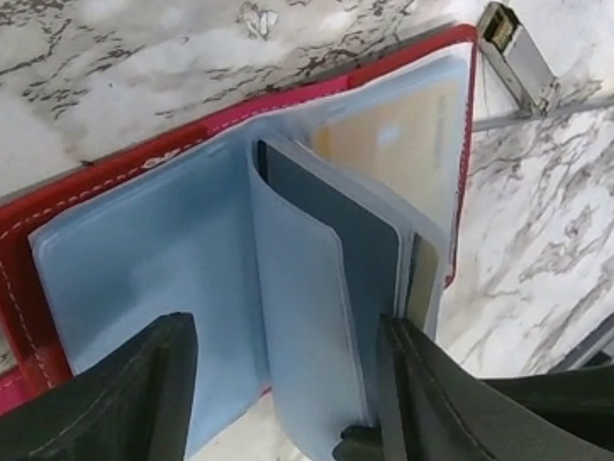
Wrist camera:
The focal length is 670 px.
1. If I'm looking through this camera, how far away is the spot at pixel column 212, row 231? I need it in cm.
I'd say 17.1 centimeters.
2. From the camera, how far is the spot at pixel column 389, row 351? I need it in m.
I'd estimate 0.129 meters.
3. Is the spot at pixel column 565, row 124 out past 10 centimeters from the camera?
yes
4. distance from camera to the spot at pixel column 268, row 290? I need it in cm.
It's roughly 18.4 centimeters from the lens.
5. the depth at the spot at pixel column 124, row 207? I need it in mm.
Estimated at 150 millimeters.
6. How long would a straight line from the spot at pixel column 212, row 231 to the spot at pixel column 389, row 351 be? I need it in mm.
Somewhere around 62 millimeters.
